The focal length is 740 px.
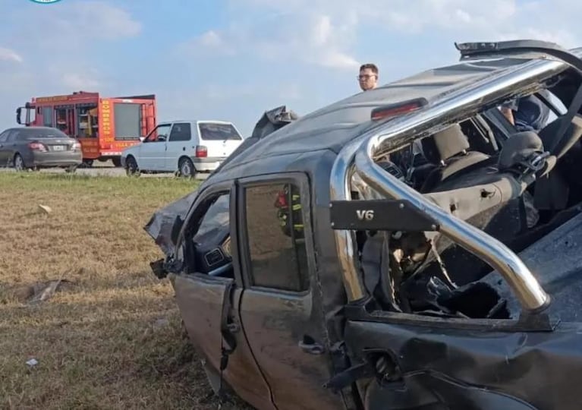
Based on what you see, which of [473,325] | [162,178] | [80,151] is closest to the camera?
[473,325]

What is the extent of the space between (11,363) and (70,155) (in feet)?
51.4

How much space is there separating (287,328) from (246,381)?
73cm

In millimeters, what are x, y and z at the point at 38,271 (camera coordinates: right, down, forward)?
(-2689, 706, 7879)

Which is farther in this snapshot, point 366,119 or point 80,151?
point 80,151

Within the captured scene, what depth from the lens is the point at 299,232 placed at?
2898 mm

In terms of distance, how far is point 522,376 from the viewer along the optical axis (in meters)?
2.10

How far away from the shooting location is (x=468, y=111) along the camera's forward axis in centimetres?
283

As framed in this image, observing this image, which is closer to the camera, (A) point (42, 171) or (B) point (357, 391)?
(B) point (357, 391)

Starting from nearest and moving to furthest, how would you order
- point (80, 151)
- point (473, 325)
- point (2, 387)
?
point (473, 325)
point (2, 387)
point (80, 151)

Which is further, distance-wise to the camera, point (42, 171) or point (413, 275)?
point (42, 171)

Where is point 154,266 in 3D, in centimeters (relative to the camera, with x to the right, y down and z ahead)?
(-86, 39, 469)

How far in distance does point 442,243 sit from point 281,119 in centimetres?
240

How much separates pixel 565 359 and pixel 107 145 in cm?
2274

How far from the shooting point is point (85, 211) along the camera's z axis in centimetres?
1132

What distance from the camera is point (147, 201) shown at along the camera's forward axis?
11.9 meters

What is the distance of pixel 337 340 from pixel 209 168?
14.9 metres

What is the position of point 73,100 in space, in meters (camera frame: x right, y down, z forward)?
(-7.34, -3.53, 25.03)

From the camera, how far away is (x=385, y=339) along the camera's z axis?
2.43 metres

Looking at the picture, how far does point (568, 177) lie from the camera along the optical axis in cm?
362

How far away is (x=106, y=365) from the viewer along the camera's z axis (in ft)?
16.4

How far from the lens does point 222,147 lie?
17.5 metres

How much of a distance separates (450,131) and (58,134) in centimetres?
1847
